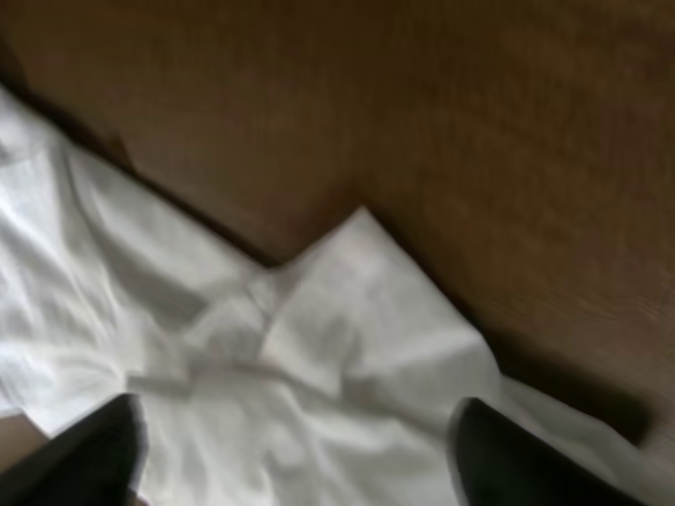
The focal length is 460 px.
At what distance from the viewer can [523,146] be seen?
0.590 feet

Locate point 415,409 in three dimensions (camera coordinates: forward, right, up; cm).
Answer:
(20.1, 3.3, -6.8)

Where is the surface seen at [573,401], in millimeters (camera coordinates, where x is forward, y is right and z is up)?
(186, 91, -58)

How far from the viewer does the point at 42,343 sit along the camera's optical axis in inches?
9.34

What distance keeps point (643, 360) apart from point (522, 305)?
4.5 cm

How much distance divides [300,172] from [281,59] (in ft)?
0.163

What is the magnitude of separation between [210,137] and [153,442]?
0.158 metres

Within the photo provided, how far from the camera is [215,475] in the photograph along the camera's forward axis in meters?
0.224

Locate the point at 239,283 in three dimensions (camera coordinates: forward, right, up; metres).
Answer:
(0.213, -0.046, -0.014)

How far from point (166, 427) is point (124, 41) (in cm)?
19.6

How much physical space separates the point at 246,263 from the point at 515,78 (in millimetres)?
135

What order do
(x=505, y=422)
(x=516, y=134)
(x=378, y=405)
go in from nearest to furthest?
1. (x=505, y=422)
2. (x=516, y=134)
3. (x=378, y=405)

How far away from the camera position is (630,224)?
0.572ft

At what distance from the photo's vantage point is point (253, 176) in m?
0.207

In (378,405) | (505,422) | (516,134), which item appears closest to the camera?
(505,422)

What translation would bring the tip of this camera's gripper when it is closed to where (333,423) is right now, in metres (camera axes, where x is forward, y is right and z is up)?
(0.116, 0.007, -0.044)

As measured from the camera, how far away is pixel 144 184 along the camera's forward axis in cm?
22.2

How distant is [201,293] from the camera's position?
21.9 cm

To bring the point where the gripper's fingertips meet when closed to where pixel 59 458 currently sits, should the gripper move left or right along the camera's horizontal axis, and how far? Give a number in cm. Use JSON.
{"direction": "left", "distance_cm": 3.1}

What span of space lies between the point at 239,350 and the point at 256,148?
0.316 ft

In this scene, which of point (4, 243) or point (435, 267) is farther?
point (4, 243)

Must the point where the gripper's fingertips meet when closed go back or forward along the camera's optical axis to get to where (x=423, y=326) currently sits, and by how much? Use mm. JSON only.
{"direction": "forward", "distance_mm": 99}

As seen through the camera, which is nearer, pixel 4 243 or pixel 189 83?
pixel 189 83

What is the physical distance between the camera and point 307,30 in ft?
0.636

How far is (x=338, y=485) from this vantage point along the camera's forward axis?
213mm

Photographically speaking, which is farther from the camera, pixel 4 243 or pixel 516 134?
pixel 4 243

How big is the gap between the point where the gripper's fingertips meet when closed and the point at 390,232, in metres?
0.114
